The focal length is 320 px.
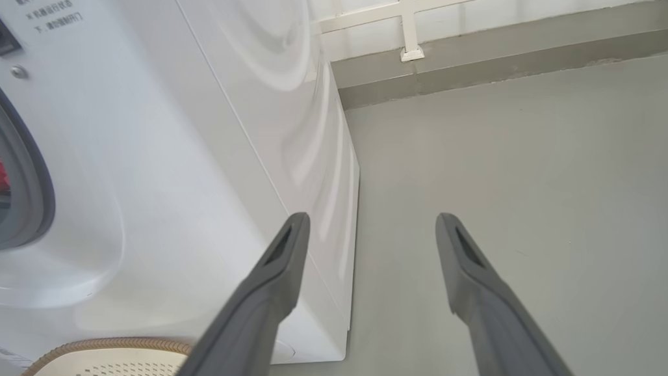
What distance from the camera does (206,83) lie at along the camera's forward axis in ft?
0.730

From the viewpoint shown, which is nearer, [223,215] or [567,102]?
[223,215]

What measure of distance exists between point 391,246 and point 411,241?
39 millimetres

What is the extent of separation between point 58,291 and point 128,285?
0.117 meters

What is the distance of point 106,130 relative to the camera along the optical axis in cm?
20.8

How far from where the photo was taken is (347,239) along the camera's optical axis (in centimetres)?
54.0

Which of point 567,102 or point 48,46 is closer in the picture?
point 48,46

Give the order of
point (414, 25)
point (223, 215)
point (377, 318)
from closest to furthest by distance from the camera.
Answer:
1. point (223, 215)
2. point (377, 318)
3. point (414, 25)

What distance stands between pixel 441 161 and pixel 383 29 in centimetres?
59.1

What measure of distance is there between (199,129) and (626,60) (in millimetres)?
1160

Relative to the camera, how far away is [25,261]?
35.5 centimetres

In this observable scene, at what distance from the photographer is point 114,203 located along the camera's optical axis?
25.8cm

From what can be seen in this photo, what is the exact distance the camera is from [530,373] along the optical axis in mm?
57

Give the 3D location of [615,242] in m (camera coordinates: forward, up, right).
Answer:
(0.458, -0.086, 0.448)

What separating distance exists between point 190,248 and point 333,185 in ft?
0.864

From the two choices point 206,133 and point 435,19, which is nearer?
point 206,133

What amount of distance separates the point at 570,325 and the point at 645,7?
3.661ft

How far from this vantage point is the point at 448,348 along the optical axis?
42.3cm

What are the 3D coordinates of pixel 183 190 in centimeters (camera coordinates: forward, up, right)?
(23.6, -0.3, -10.7)

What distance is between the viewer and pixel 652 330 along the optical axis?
0.354 meters

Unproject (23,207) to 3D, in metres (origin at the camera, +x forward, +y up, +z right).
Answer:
(0.292, -0.017, -0.272)

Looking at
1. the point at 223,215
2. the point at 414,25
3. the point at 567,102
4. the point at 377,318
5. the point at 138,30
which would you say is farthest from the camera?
the point at 414,25

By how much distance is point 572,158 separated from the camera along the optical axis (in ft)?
2.021
